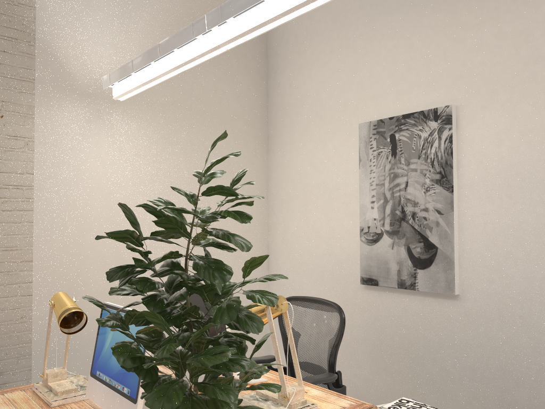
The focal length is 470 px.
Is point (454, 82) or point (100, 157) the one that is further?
point (100, 157)

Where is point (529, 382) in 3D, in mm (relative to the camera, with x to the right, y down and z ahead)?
(1431, 946, 2624)

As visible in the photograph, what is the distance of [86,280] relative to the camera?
126 inches

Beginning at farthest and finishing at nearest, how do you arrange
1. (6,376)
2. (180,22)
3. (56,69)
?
(180,22) > (56,69) > (6,376)

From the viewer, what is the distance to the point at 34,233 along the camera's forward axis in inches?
118

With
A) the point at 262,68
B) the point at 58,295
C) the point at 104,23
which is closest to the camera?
the point at 58,295

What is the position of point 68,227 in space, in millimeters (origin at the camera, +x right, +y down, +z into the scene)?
(-1356, 106, 3144)

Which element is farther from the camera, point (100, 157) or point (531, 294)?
point (100, 157)

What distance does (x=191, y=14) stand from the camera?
3828 mm

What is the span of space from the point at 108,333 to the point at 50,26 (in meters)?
2.17

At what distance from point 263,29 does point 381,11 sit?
1.79m

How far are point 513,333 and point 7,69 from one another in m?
3.41

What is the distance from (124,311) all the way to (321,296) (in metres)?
2.11

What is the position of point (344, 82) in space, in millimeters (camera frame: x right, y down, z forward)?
(556, -1006, 3666)

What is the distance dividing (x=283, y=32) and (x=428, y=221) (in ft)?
7.27

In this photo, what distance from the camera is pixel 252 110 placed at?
4.22 metres

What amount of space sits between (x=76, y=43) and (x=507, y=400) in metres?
3.52

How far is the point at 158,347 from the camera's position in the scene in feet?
3.96

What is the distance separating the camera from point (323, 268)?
12.4 feet

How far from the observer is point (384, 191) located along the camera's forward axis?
10.9 ft

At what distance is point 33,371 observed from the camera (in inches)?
117

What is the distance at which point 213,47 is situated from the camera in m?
2.19

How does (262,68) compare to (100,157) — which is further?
(262,68)
